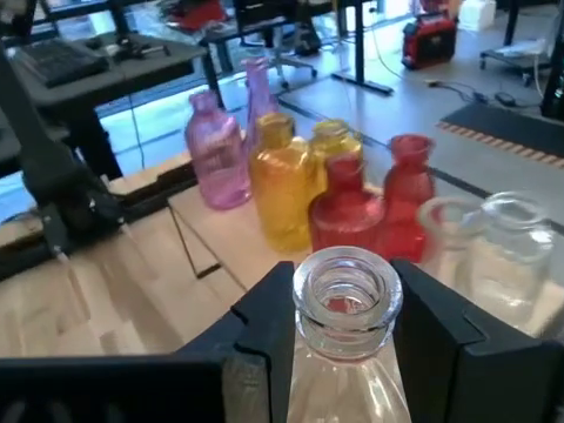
Judging by eye, point (138,250) is 64.9cm from the camera.
The distance separating point (101,207) and point (464,59) is roughly 385.8cm.
The distance between the lens and point (464,59) is 358.4cm.
Between point (290,161) and point (483,341), the one more in the foreground is point (483,341).
Point (338,220) has a depth from the camera of 27.0cm.
Comparing how far point (101,207) and point (422,24) are from the camera, the nearer is point (101,207).
The distance from point (290,161) to point (138,250) is 41.7cm.
